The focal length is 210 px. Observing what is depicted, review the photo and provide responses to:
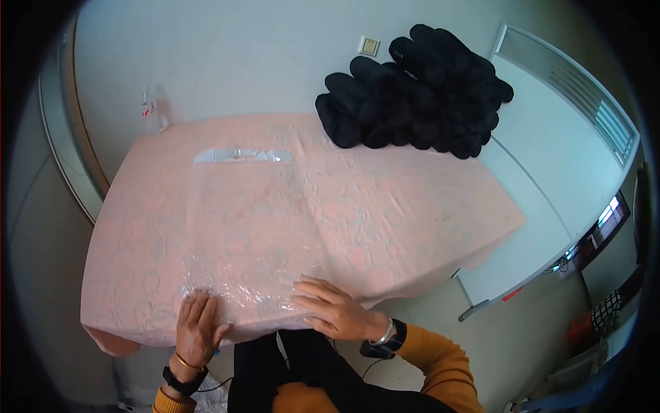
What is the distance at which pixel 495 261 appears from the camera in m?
0.99

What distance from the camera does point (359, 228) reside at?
1.657ft

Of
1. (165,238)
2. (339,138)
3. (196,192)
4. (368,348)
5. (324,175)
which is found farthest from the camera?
(339,138)

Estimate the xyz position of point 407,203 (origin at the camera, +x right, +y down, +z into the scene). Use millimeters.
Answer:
(231, -36, 592)

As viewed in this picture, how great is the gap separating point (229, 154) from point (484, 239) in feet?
2.94

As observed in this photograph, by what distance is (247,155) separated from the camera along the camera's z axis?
22.41 inches

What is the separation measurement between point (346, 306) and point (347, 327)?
0.03 metres

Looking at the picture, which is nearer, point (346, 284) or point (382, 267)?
point (346, 284)

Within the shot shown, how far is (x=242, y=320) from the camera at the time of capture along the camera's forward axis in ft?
1.03

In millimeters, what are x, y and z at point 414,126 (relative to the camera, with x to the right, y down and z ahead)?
(334, -352, 726)

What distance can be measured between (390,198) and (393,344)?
1.318 feet

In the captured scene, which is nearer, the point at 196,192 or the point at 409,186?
the point at 196,192

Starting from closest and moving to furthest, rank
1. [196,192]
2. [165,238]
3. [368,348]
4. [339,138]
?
1. [368,348]
2. [165,238]
3. [196,192]
4. [339,138]

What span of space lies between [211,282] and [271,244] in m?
0.15

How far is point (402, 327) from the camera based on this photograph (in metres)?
0.32

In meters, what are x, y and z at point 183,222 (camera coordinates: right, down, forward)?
(-0.331, 0.016, 0.399)

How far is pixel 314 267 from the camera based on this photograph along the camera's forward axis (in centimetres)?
41.1

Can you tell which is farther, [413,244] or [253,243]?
[413,244]

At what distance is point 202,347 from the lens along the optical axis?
9.62 inches

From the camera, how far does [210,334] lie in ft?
0.88

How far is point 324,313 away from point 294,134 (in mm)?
610

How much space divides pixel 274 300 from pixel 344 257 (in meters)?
0.17

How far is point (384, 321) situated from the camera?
32.9cm
